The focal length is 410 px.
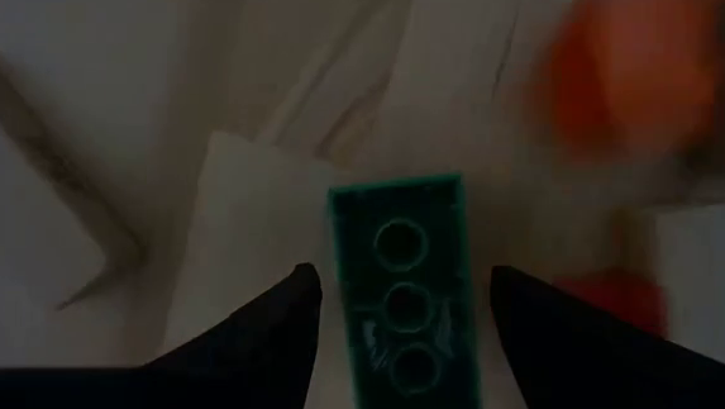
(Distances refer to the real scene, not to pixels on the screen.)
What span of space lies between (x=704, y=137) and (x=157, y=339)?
175 mm

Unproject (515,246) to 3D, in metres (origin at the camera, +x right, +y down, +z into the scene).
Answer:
(0.046, 0.012, 0.121)

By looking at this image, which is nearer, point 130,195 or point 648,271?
point 648,271

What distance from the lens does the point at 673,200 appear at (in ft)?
0.386

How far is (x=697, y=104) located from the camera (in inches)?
4.48

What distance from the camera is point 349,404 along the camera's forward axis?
128 mm

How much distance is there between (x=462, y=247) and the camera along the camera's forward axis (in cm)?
10.1

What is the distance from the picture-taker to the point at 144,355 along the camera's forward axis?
0.130 m

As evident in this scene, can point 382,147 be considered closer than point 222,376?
No

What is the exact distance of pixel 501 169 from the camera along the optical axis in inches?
4.70

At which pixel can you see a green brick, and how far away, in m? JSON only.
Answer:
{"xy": [405, 298], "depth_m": 0.102}

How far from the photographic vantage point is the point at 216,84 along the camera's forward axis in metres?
0.122

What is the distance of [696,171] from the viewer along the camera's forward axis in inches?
4.57

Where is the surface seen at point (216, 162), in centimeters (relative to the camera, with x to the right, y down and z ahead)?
(-4.3, -1.2, 12.4)

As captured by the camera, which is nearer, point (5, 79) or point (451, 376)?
point (451, 376)

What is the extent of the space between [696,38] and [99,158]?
177 millimetres

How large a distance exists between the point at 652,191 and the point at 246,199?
4.74 inches

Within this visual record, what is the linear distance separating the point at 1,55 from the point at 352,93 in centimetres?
10.5
